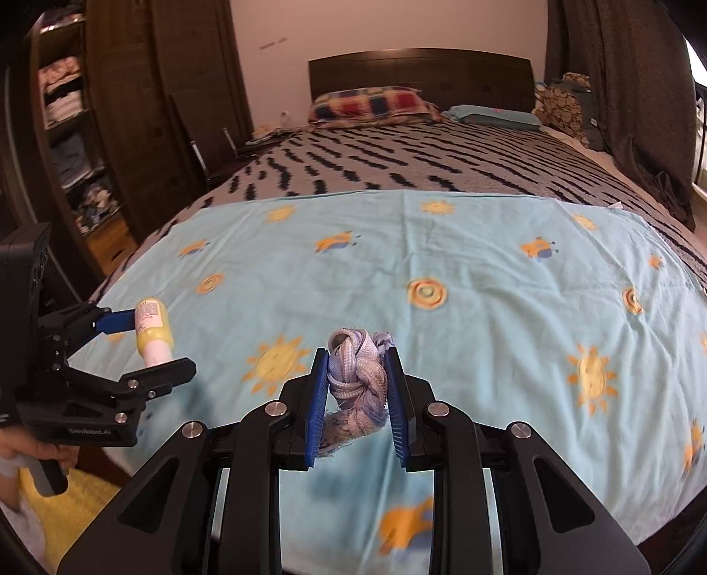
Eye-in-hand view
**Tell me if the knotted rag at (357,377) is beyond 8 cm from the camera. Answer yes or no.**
yes

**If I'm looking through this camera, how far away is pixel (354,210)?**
46.8 cm

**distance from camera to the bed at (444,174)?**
56.6 cm

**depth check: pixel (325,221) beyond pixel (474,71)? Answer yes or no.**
no

